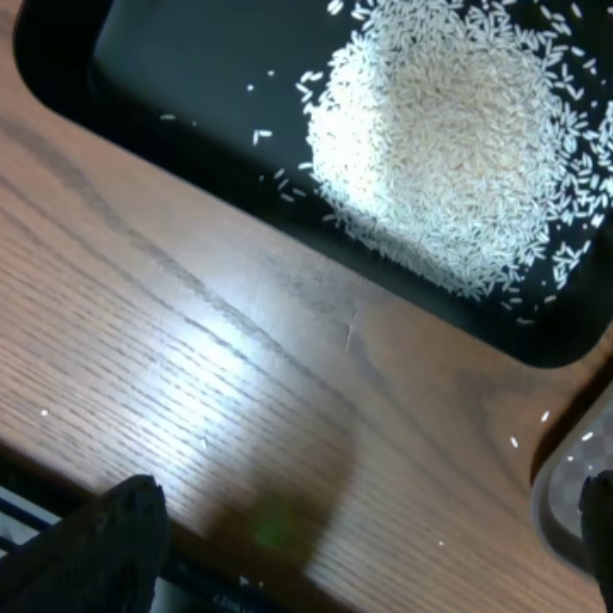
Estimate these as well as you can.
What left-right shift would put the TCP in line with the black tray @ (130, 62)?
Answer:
10.8 cm to the left
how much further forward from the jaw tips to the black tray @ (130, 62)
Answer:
20.1 cm
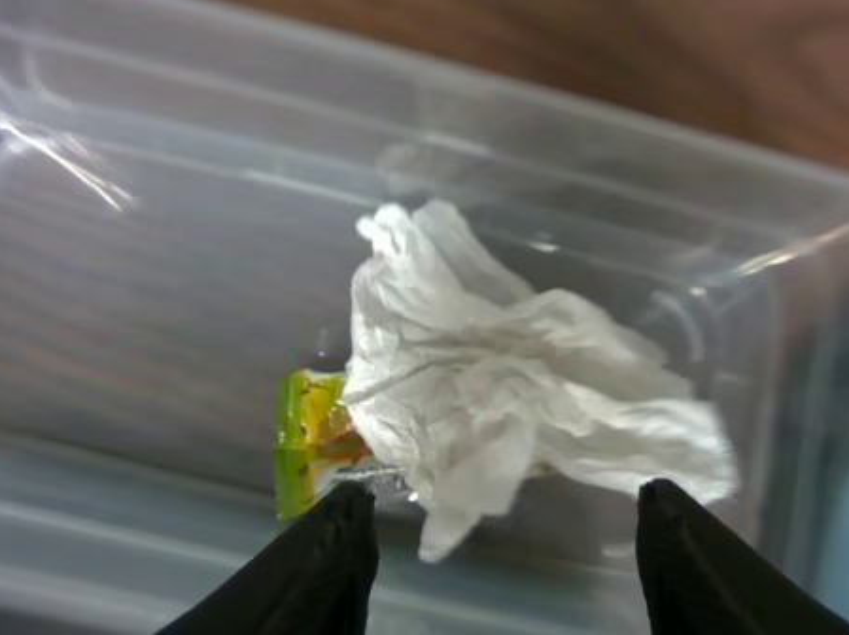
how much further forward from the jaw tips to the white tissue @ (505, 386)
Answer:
8.7 cm
